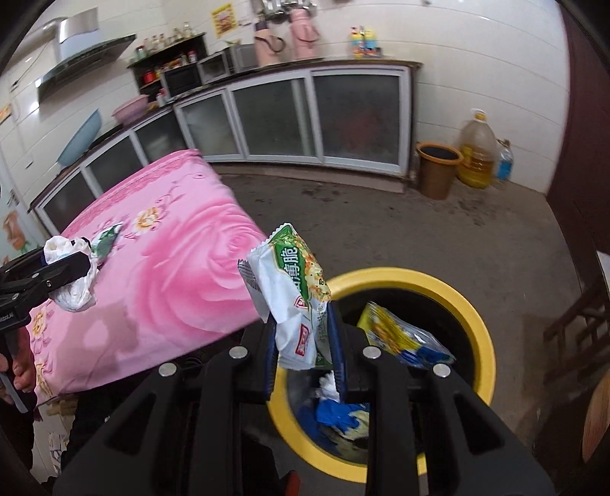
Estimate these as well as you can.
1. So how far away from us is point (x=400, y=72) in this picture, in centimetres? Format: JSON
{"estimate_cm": 75.9}
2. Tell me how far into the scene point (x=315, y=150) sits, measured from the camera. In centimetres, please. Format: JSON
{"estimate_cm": 129.6}
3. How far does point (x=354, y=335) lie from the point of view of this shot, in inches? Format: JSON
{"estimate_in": 3.6}
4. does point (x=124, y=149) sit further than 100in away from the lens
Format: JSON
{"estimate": false}
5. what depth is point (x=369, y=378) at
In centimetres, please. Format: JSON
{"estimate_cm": 7.0}
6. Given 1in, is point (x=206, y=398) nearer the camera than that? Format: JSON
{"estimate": false}
